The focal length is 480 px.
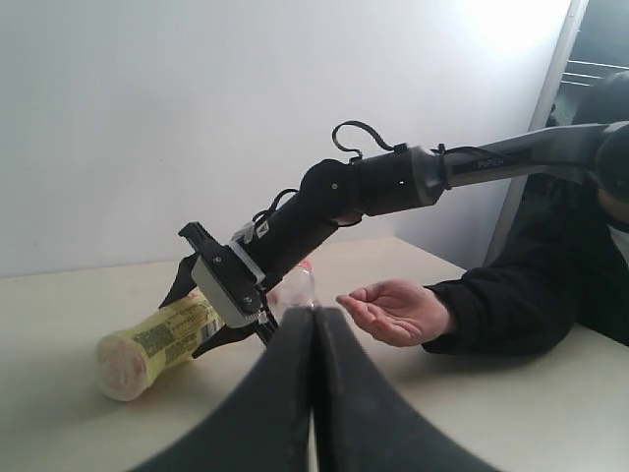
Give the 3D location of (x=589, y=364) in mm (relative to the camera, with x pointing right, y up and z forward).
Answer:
(388, -210, 686)

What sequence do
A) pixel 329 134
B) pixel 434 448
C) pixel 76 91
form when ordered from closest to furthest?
1. pixel 434 448
2. pixel 76 91
3. pixel 329 134

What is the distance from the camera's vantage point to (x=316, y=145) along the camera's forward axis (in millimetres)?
926

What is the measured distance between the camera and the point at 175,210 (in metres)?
0.794

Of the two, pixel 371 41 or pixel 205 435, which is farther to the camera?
pixel 371 41

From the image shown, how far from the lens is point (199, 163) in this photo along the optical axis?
0.791 metres

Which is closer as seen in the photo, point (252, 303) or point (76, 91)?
point (252, 303)

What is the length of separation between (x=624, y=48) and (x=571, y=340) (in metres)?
0.875

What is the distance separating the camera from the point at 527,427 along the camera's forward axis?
0.514 meters

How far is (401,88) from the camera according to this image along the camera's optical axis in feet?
3.306

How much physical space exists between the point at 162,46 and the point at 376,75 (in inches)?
16.91

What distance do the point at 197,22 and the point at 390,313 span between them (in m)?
0.497

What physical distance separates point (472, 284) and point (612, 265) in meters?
0.273

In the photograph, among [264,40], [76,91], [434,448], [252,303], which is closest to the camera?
[434,448]

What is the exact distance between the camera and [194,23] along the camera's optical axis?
2.320 feet

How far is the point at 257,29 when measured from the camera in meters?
0.770

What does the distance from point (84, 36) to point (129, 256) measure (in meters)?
0.327

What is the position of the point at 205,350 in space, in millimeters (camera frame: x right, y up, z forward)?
(-108, -138, 493)

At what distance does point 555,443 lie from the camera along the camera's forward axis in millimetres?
495

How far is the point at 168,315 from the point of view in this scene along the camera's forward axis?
0.492 metres

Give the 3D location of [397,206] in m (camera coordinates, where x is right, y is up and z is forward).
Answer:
(0.073, 0.006, 0.416)

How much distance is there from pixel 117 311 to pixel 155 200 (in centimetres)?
20.5
